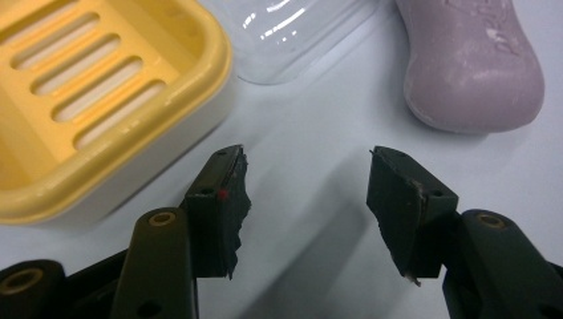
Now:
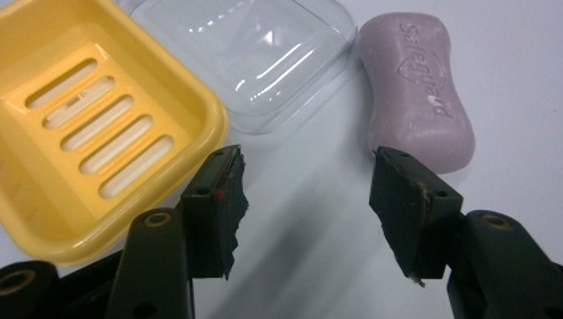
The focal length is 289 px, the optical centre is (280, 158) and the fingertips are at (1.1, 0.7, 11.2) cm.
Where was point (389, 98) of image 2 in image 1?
[436, 34]
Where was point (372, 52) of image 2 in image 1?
out of view
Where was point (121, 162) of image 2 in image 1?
[101, 110]
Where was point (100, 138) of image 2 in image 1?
[78, 82]
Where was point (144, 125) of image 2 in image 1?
[131, 68]
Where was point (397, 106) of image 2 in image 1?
[447, 42]
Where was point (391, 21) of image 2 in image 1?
out of view
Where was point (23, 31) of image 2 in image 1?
out of view
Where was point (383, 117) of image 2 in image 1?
[426, 57]
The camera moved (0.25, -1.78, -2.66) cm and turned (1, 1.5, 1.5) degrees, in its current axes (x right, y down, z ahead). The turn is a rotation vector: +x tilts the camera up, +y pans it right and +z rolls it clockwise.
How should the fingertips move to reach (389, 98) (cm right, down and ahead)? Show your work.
Same point in image 1: (436, 34)
Lens distortion: small
With the camera's turn undone = (436, 34) rotated by (-1, -1.5, -1.5) degrees = (422, 38)
Shift in y = 38 - 98 = -60 px
Pixels from centre = 38 - 158 = -120 px
Depth = (focal length × move down - pixels from centre × move ahead) / shift = (289 × (-1.78) - (-120) × (-2.66)) / (-60) = (-514.42 - 319.2) / (-60) = -833.62 / (-60) = 13.9 cm
Right of the camera = (x - centre x) × depth / focal length = (389 - 280) × 13.9 / 289 = 5.2 cm
Down from the camera = (y - centre y) × depth / focal length = (98 - 158) × 13.9 / 289 = -2.9 cm
Offset = (right, down, depth) - fingertips = (5.2, -2.9, 13.9) - (1.1, 0.7, 11.2) = (4.1, -3.6, 2.7) cm
If I closed now, would that point be between the fingertips? no
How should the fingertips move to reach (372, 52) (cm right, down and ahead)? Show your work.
Same point in image 1: out of view, so can't triangulate
Depth ≈ 15.2 cm
Right of the camera = (x - centre x) × depth / focal length = (372 - 280) × 15.2 / 289 = 4.8 cm
Down from the camera = (y - centre y) × depth / focal length = (52 - 158) × 15.2 / 289 = -5.6 cm
Offset = (right, down, depth) - fingertips = (4.8, -5.6, 15.2) - (1.1, 0.7, 11.2) = (3.7, -6.3, 4.0) cm
If I closed now, would that point be between the fingertips? no
